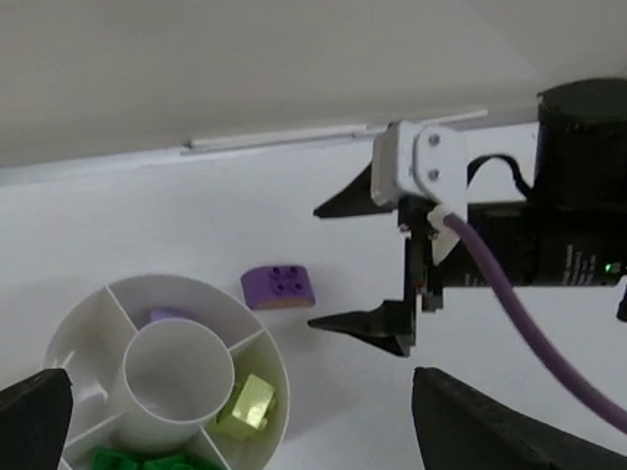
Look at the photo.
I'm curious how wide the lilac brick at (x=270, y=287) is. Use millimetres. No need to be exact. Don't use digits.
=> Thirty-five millimetres.
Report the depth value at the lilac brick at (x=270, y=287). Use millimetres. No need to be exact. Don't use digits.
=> Four hundred eighty-two millimetres.
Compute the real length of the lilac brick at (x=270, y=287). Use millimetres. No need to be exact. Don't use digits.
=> Fifty-eight millimetres.
